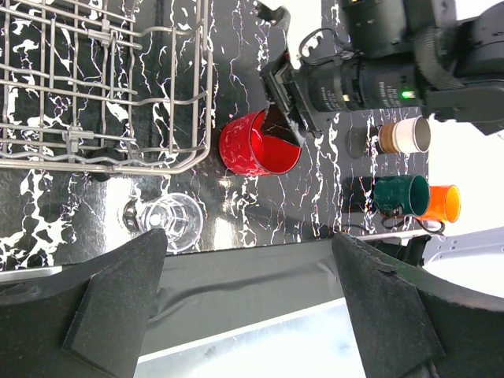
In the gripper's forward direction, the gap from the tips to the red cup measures 0.202 m.
